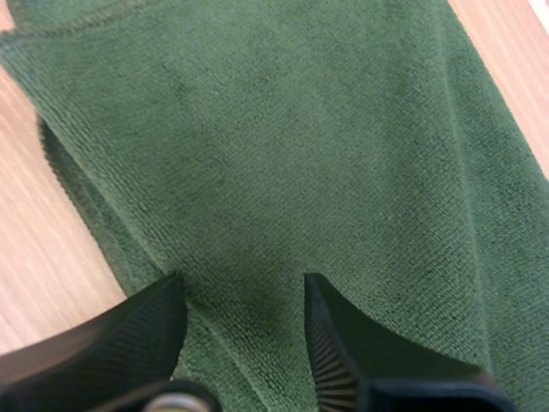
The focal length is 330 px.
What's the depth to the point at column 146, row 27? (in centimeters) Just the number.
13.2
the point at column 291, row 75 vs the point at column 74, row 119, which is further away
point at column 291, row 75
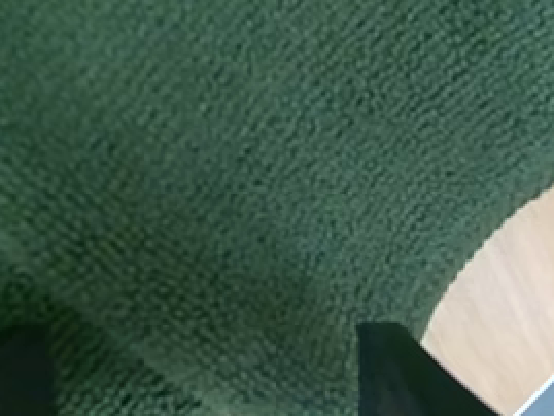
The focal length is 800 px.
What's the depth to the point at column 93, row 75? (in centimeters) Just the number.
11.8
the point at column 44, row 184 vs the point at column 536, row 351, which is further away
point at column 536, row 351
